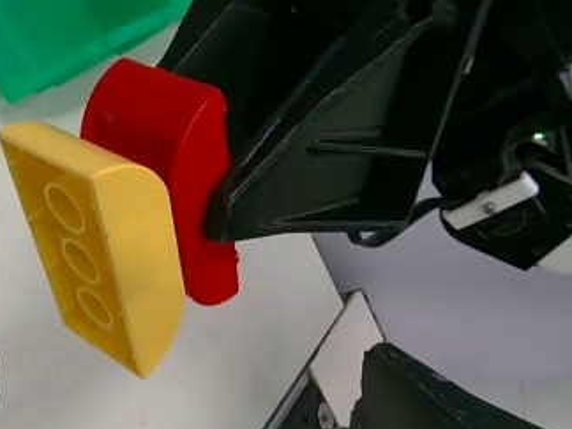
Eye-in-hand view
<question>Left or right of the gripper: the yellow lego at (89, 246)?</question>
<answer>left</answer>
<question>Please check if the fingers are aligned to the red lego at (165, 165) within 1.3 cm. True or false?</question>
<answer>false</answer>
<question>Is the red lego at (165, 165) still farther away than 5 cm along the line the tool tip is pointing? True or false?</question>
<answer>false</answer>
